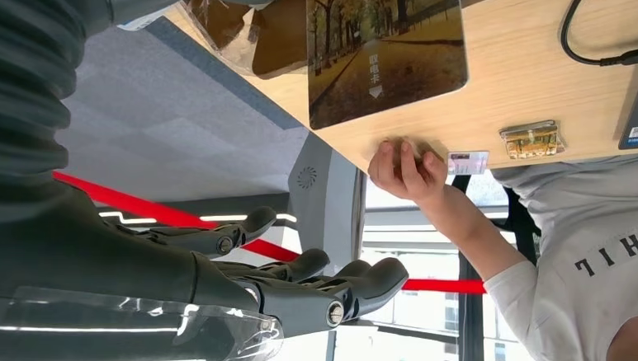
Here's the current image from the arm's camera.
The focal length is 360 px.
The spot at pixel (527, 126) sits 42.1 centimeters from the camera.
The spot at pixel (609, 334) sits 61.1 centimeters from the camera.
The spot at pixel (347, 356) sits 348.4 centimeters from the camera.
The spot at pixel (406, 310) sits 334.2 centimeters from the camera.
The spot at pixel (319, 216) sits 129.0 centimeters from the camera.
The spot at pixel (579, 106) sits 37.8 centimeters from the camera.
